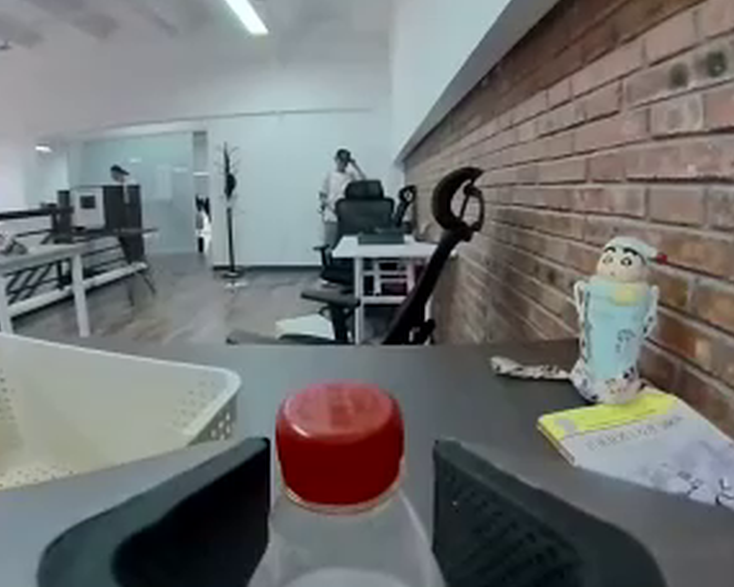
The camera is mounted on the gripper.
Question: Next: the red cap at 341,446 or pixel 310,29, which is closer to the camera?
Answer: the red cap at 341,446

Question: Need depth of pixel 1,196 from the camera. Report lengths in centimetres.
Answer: roughly 393.3 centimetres

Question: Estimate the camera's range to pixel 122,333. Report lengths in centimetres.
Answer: roughly 285.8 centimetres

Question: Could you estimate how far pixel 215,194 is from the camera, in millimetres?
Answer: roughly 4906 millimetres

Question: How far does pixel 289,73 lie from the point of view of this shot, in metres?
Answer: roughly 4.558 metres

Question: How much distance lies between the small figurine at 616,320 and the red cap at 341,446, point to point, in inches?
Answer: roughly 19.1 inches

